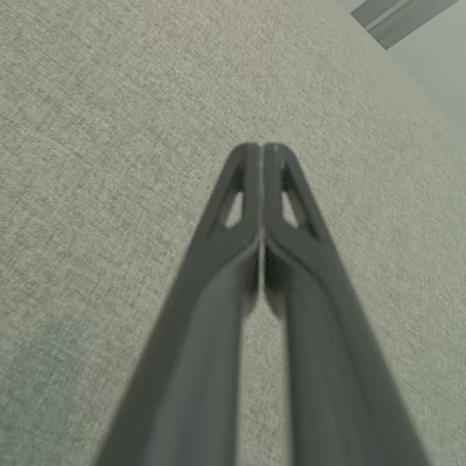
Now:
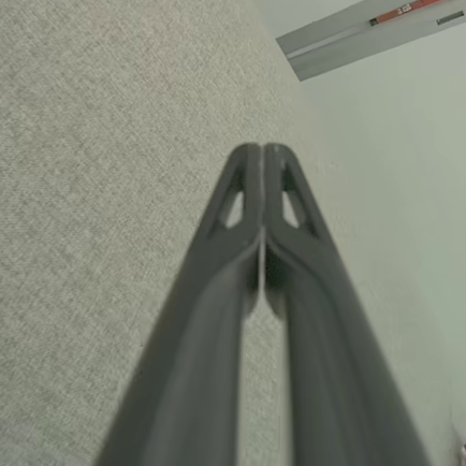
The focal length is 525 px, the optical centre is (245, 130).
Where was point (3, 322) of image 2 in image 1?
[115, 312]
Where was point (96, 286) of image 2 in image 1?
hidden
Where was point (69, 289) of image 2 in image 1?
[173, 274]
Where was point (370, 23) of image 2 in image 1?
out of view
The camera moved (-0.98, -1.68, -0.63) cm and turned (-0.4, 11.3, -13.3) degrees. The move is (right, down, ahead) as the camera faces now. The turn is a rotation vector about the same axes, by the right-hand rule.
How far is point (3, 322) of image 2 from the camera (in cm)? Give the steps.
Same point in image 1: (115, 312)
Lens distortion: small
Without the rotation = (115, 312) rotated by (0.4, -11.3, 13.3) degrees = (-43, 272)
Parallax in y = 272 − 322 = -50 px
Pixels from centre = 272 − 130 = 142 px
Depth = (focal length × move down − pixels from centre × move ahead) ÷ parallax = (525 × (-1.68) − 142 × (-0.63)) ÷ (-50) = (-882 − (-89.46)) ÷ (-50) = -792.54 ÷ (-50) = 15.9 cm
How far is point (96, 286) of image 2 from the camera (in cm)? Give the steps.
Same point in image 1: hidden, so can't triangulate
Estimated depth ≈ 18.6 cm
